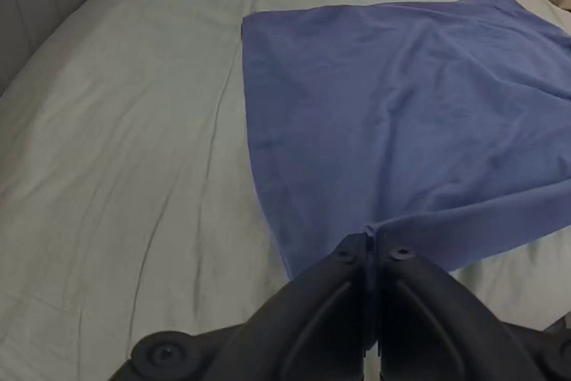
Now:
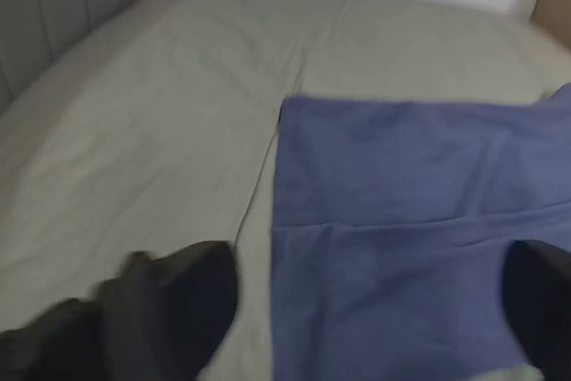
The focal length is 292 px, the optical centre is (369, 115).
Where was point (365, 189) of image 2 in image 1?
[313, 60]
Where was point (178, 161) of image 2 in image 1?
[165, 71]
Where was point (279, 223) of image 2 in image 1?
[250, 87]
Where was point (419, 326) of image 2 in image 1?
[365, 134]
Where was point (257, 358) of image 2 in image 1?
[241, 174]
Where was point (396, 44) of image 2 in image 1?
out of view
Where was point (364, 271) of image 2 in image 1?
[317, 105]
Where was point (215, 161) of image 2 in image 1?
[195, 64]
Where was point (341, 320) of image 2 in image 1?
[304, 136]
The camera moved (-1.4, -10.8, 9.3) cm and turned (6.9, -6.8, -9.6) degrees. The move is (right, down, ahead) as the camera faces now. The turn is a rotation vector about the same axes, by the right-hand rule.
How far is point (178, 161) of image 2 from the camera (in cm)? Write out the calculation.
Same point in image 1: (165, 71)
Lens distortion: too large to triangulate
Estimated depth ~ 27.0 cm
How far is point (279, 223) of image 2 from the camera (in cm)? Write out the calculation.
Same point in image 1: (250, 87)
Lens distortion: too large to triangulate
Estimated depth ~ 24.1 cm
